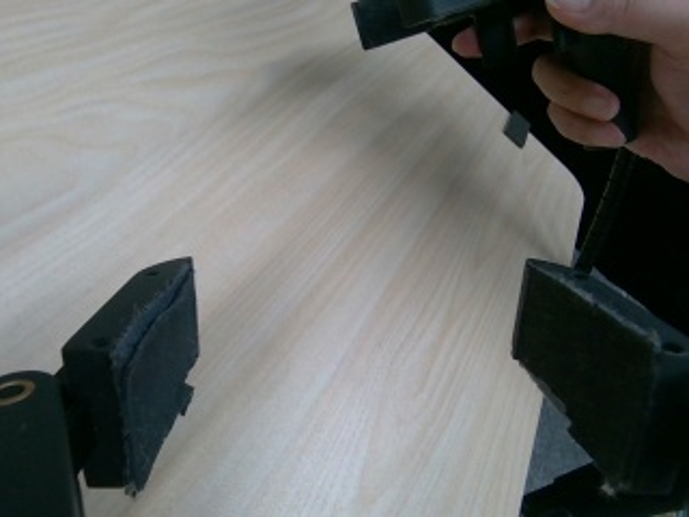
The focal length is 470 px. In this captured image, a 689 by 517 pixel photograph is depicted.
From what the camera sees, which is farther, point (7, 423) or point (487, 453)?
point (487, 453)

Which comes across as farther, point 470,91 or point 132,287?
point 470,91

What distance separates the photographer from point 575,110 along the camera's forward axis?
0.241 metres

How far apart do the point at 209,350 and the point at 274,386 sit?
0.092 ft

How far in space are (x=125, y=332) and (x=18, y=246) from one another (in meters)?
0.111

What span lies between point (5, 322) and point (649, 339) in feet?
0.538

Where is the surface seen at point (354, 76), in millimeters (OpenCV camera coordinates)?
(6, -121, 312)

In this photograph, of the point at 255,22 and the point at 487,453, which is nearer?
the point at 487,453

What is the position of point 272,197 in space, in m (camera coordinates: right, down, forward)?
(-0.035, -0.029, 0.221)

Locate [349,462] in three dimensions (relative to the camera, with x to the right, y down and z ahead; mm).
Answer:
(2, 77, 177)

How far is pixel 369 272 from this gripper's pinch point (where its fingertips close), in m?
0.117

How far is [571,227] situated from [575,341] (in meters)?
0.320

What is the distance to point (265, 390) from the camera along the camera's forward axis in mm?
173

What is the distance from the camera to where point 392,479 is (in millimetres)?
183

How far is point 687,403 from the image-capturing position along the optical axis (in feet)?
0.230

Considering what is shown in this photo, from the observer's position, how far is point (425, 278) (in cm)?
25.1

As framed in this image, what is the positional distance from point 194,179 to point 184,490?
12.4 centimetres

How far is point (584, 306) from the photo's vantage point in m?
0.083

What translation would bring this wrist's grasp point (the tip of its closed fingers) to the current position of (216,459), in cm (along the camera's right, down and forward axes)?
(-4.5, 5.9, 3.8)

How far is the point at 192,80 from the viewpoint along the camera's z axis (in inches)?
9.09

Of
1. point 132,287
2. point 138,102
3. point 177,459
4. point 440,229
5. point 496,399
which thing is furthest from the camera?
point 440,229

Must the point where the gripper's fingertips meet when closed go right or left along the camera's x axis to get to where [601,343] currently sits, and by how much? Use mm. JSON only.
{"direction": "right", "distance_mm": 39}

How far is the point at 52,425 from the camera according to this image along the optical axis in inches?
2.21

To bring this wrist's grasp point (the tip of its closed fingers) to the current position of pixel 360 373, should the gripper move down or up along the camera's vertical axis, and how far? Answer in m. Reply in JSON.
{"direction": "down", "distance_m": 0.041}

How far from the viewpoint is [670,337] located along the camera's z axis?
7.1cm

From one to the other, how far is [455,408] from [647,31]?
18.0cm

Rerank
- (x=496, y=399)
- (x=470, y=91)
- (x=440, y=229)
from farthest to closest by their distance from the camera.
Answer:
(x=470, y=91)
(x=440, y=229)
(x=496, y=399)
